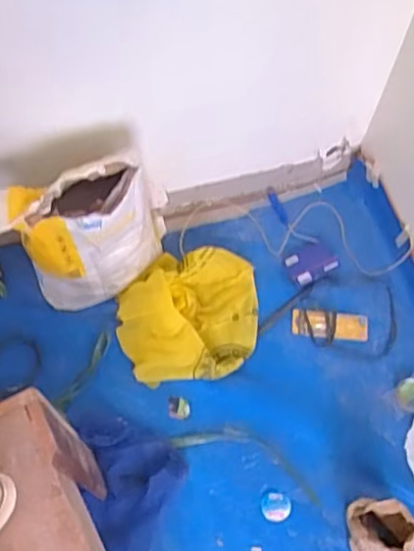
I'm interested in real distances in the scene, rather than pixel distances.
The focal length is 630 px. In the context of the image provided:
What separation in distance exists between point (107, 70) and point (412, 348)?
3.284 ft

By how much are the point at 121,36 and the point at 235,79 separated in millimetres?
317

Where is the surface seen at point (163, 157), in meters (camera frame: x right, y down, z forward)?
(-0.113, -0.307, 1.612)

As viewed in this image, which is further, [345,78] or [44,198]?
[345,78]

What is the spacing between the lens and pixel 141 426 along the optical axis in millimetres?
1513

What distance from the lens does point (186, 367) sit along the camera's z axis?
4.995ft

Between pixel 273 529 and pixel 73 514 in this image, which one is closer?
pixel 73 514

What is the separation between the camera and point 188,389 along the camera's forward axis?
5.061ft

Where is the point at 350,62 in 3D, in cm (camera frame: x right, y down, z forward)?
(34.8, -51.7, 148.3)

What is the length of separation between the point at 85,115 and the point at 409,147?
31.43 inches

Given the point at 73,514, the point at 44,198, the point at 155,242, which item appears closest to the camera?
the point at 73,514

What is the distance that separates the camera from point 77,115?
1.46 metres

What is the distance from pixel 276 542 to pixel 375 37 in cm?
117.1

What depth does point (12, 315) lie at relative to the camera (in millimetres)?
1654

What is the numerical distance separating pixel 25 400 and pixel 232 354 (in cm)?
67.1

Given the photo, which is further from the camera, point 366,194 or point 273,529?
point 366,194

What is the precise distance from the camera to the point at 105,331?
1599 mm

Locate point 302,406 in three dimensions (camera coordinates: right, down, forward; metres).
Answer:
(0.230, 0.313, 1.518)

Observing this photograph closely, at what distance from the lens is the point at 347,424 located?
1494mm

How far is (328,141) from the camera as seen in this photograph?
5.418 ft

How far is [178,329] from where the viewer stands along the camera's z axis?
157.0 centimetres

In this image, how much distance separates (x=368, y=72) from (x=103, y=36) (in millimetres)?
648

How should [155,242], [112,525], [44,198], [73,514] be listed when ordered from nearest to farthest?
[73,514]
[44,198]
[112,525]
[155,242]
